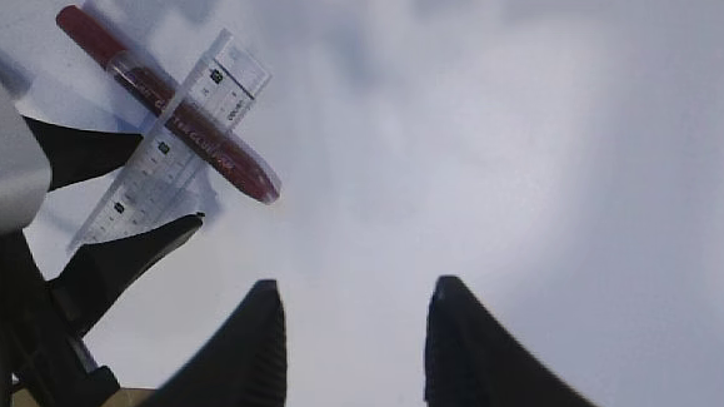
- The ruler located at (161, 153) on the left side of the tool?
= yes
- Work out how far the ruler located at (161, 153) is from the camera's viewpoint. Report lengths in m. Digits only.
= 0.293
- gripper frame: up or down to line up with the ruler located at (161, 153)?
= down
